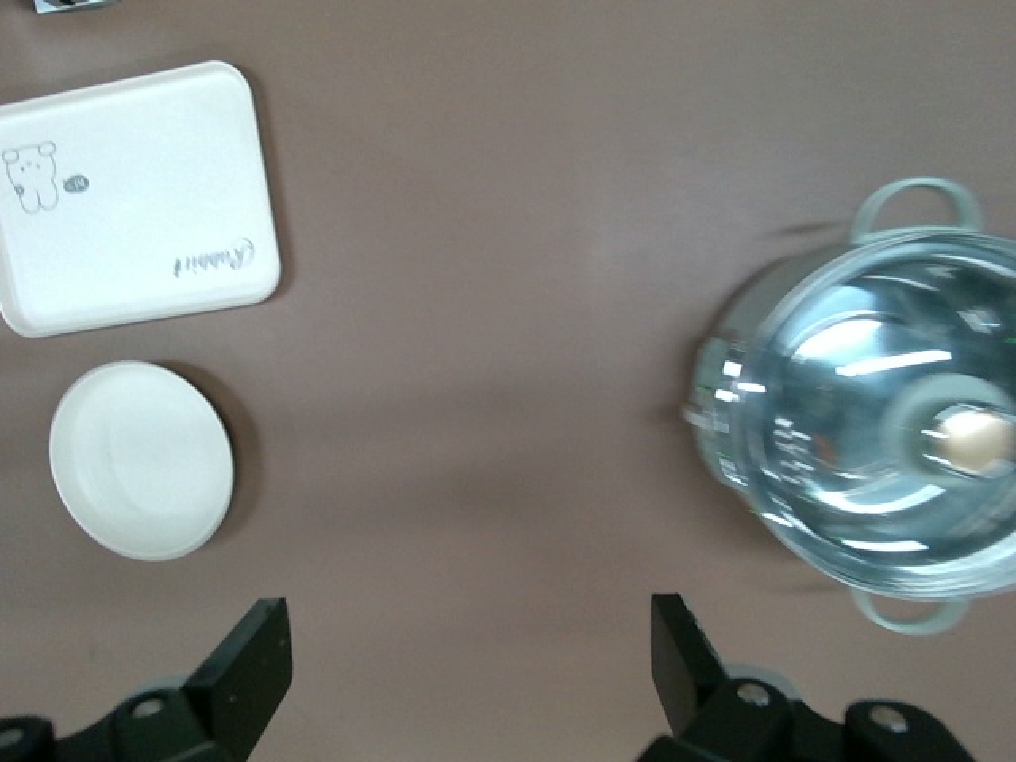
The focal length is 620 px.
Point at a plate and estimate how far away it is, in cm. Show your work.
Pixel: (140, 459)
Opposite edges: (69, 388), (213, 532)
Apparent size = √((213 − 69)² + (532 − 388)²) = 204 px
True size ≈ 20.5 cm
Distance from the camera = focal length × true size ÷ apparent size = 620 × 20.5 ÷ 204 = 62.3 cm
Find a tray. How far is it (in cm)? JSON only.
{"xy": [137, 200], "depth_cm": 58.4}
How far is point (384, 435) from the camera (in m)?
0.59
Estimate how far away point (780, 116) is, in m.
0.50
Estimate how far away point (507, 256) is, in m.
0.55
